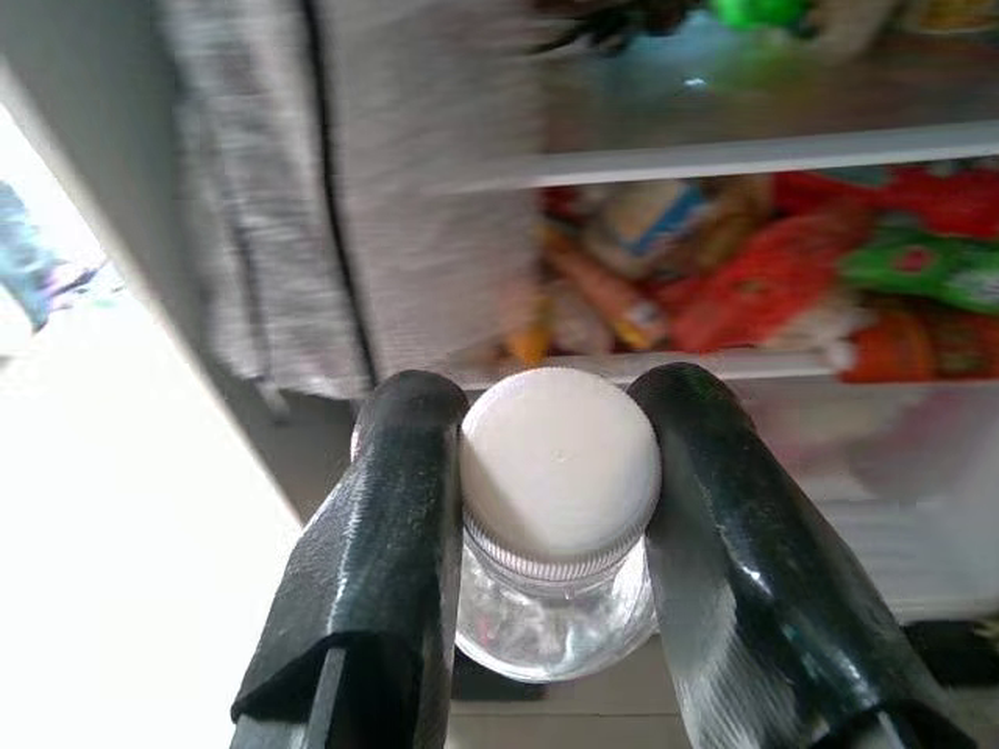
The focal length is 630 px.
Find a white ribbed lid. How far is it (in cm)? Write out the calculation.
Location: (559, 453)
Edge pixels: (560, 369), (560, 581)
Apparent size = 581 - 369 = 212 px
Physical size ≈ 2.8 cm
Depth = focal length * physical size / apparent size = 630 * 2.8 / 212 = 8.3 cm
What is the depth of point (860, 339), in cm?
49.4
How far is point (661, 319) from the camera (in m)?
0.517
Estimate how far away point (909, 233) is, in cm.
47.0
